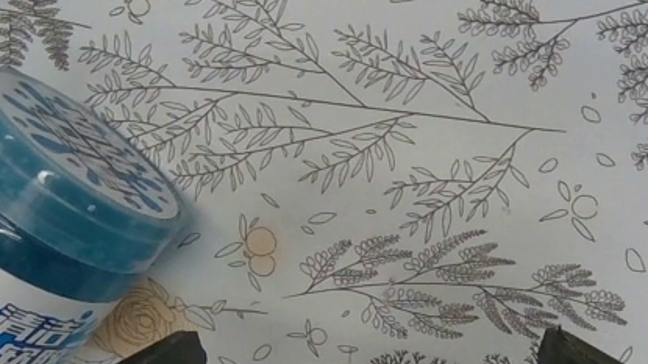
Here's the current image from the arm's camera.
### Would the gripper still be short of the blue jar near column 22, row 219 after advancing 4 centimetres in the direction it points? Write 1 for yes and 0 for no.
0

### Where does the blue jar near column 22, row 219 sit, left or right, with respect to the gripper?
left

